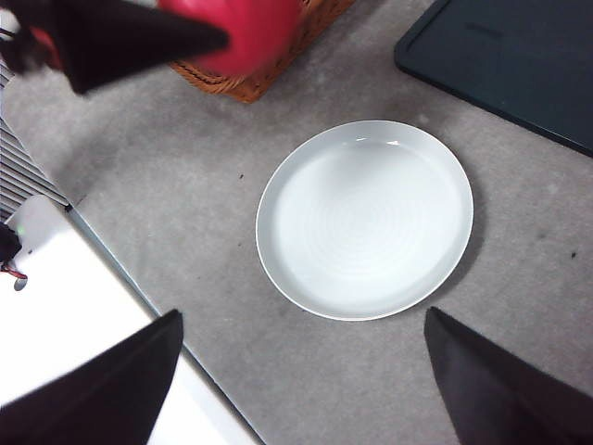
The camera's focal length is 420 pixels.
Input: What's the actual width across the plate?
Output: ~7.3 in
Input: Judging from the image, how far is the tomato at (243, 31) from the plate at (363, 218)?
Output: ~7.4 in
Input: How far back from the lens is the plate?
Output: ~14.4 in
